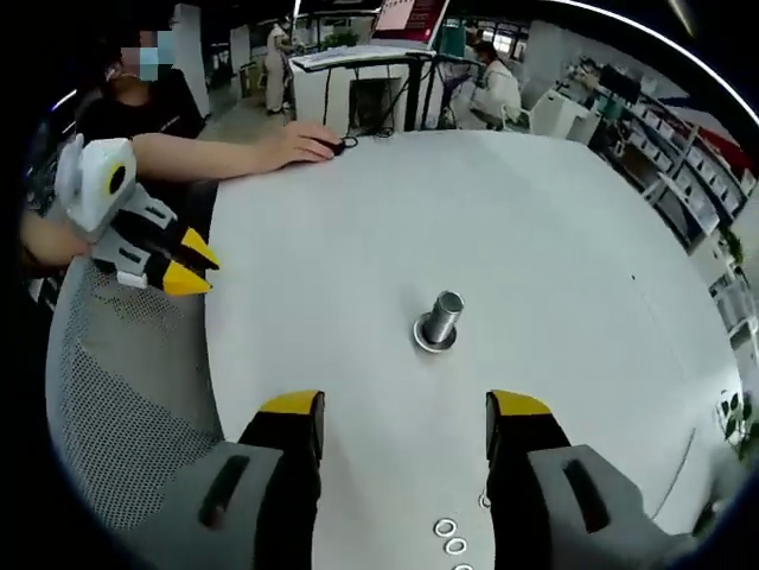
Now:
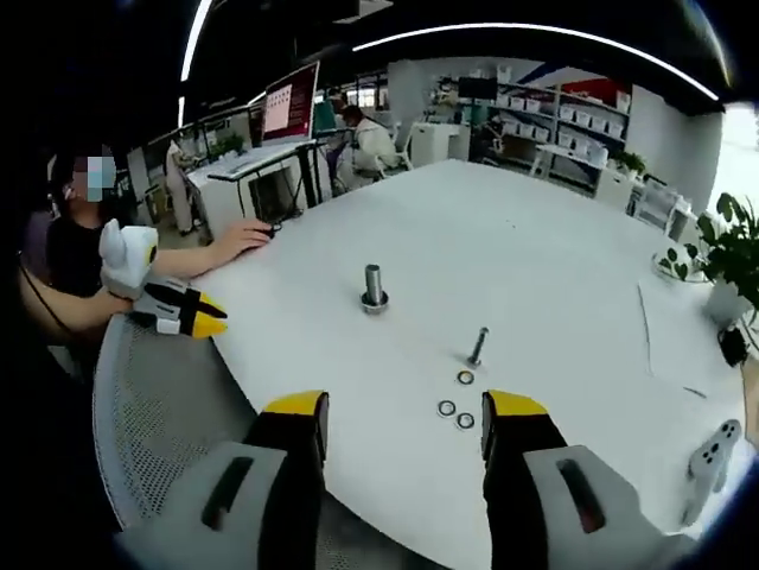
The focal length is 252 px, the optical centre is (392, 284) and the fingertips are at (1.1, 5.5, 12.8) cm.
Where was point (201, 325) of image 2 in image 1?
[172, 283]
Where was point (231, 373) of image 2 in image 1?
[207, 348]
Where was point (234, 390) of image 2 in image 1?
[205, 368]
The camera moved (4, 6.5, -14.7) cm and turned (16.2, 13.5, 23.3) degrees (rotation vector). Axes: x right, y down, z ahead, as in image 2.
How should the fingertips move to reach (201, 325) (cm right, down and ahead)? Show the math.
In image 1: (172, 283)
Lens distortion: too large to triangulate
Depth by eye ≈ 23.7 cm
Right of the camera ≈ -23.4 cm
Down from the camera ≈ 5.1 cm
From the fingertips = (right, down, depth) − fingertips = (-23.4, 5.1, 23.7) − (1.1, 5.5, 12.8) = (-24.5, -0.4, 10.9) cm
Would the fingertips close on that exact spot? no
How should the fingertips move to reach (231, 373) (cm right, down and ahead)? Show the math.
In image 1: (207, 348)
Lens distortion: too large to triangulate
Depth by eye ≈ 26.1 cm
Right of the camera ≈ -20.8 cm
Down from the camera ≈ 11.5 cm
From the fingertips = (right, down, depth) − fingertips = (-20.8, 11.5, 26.1) − (1.1, 5.5, 12.8) = (-21.9, 6.0, 13.3) cm
Would the fingertips close on that exact spot? no
